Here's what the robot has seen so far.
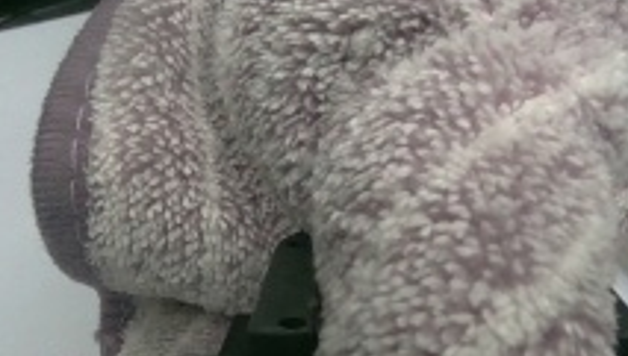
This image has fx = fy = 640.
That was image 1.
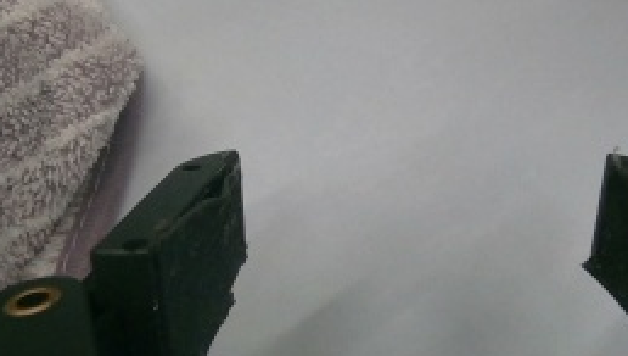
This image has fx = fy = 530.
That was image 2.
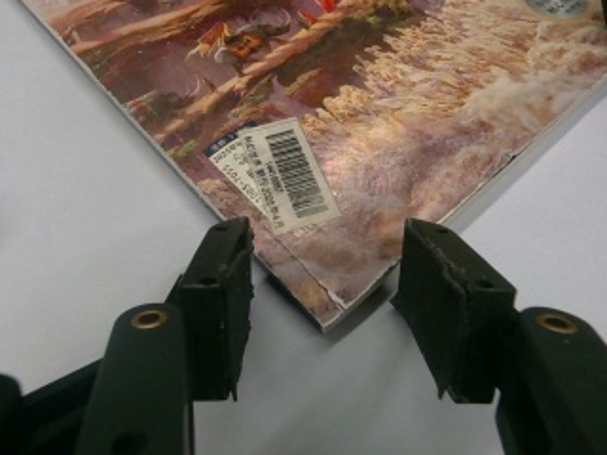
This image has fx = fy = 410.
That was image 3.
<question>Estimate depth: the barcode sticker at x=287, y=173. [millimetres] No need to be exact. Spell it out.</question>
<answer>one hundred thirteen millimetres</answer>
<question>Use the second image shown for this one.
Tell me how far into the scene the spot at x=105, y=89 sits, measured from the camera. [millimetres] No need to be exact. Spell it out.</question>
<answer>one hundred thirty-two millimetres</answer>
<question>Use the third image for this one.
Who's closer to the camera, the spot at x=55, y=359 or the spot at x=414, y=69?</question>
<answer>the spot at x=55, y=359</answer>
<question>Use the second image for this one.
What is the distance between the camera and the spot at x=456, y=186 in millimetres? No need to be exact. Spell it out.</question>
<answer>one hundred forty millimetres</answer>
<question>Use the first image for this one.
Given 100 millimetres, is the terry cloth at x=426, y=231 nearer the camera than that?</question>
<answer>yes</answer>
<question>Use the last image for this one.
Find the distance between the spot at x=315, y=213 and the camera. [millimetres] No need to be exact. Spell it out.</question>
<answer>one hundred five millimetres</answer>
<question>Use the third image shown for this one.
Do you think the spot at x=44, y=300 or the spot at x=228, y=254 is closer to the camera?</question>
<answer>the spot at x=228, y=254</answer>
